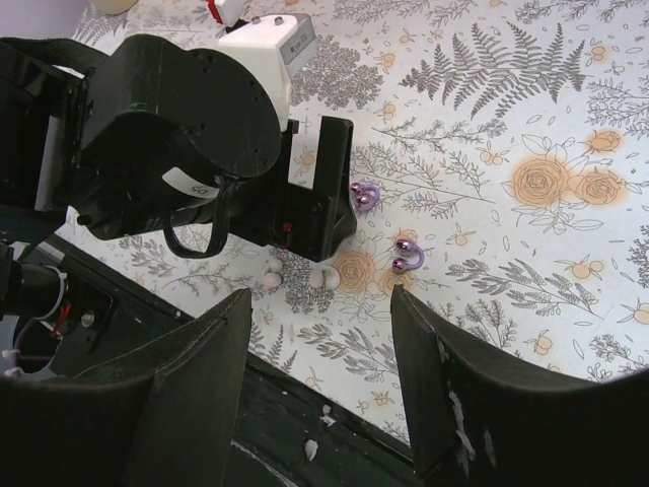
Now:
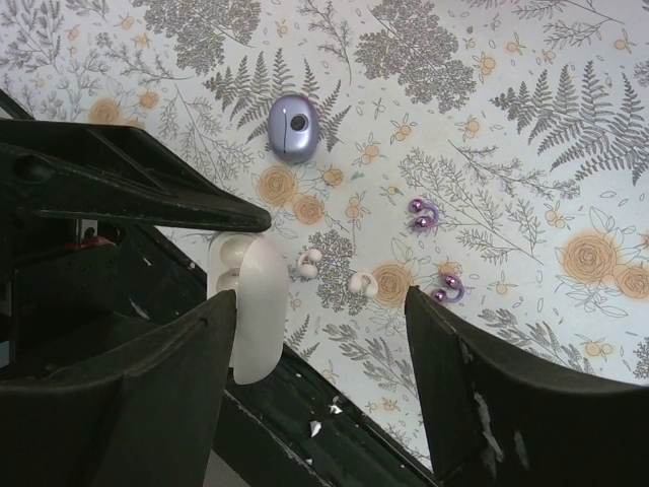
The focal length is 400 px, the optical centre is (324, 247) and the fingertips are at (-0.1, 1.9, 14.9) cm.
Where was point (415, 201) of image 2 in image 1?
[353, 185]
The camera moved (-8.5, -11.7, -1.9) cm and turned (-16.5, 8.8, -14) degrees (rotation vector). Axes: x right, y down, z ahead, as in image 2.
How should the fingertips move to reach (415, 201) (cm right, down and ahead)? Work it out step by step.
Same point in image 1: (353, 185)
Lens distortion: small
Corrected for the turn = (353, 185) rotated by (16.5, -8.8, 14) degrees = (322, 61)
Disparity in y = 61 - 201 = -140 px
Pixels from centre = 61 - 247 = -186 px
Depth = (focal length * move down - pixels from centre * move ahead) / disparity = (400 * (-11.7) - (-186) * (-1.9)) / (-140) = (-4680 - 353.4) / (-140) = -5033.4 / (-140) = 36.0 cm
Right of the camera = (x - centre x) * depth / focal length = (415 - 324) * 36.0 / 400 = 8.2 cm
Down from the camera = (y - centre y) * depth / focal length = (201 - 247) * 36.0 / 400 = -4.1 cm
Offset = (right, down, depth) - fingertips = (8.2, -4.1, 36.0) - (-0.1, 1.9, 14.9) = (8.3, -6.0, 21.1) cm
Between the fingers? no
